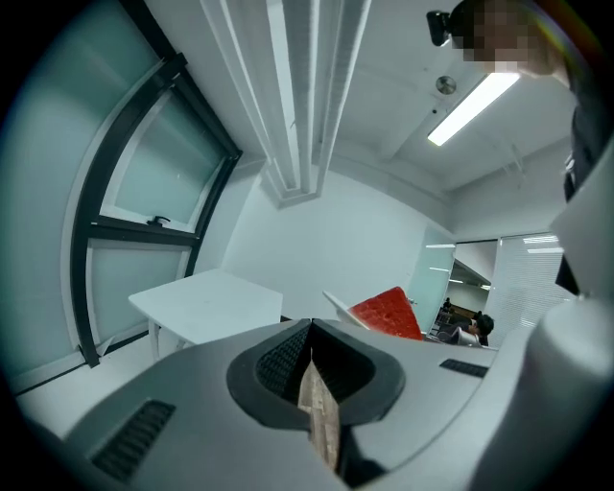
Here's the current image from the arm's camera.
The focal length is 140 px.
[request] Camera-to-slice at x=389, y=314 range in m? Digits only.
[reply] 0.129
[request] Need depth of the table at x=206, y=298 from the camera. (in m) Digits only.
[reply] 0.605
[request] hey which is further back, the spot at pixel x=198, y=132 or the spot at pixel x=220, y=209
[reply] spot at pixel x=220, y=209
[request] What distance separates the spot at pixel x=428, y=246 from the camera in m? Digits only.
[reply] 2.067
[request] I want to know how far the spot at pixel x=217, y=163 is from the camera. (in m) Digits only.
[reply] 1.006
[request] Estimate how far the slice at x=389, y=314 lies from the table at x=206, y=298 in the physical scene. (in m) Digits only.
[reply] 0.777
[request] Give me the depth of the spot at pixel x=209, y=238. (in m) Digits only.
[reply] 1.084
